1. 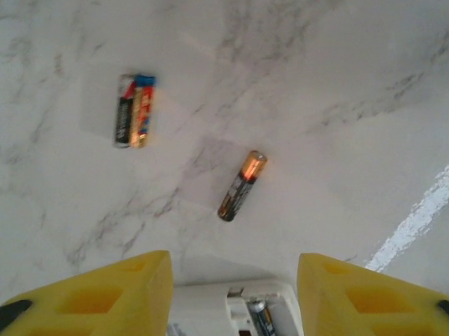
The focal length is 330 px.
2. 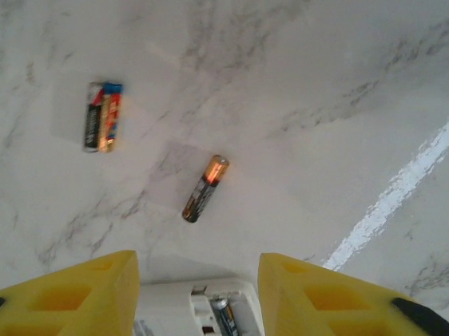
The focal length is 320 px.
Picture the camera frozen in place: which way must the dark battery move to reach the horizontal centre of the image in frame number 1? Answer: right
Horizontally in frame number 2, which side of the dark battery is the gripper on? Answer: right
